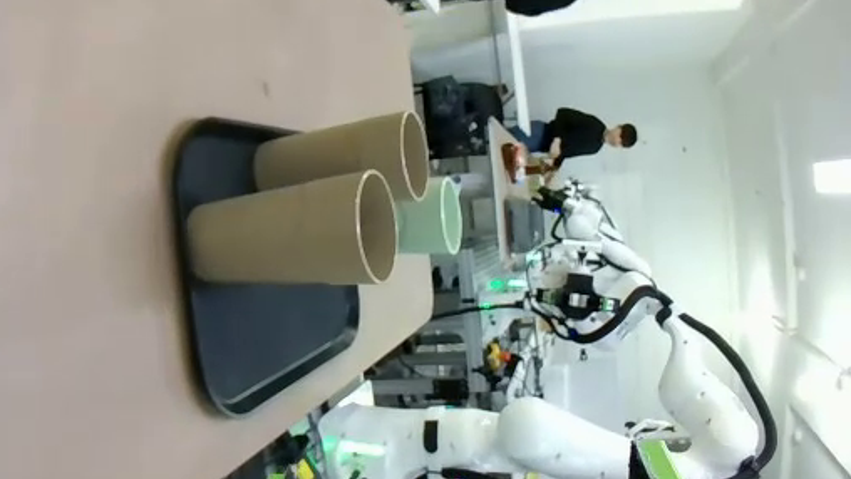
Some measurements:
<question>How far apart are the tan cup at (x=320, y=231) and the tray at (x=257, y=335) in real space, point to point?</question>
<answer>The distance is about 19.3 cm.</answer>
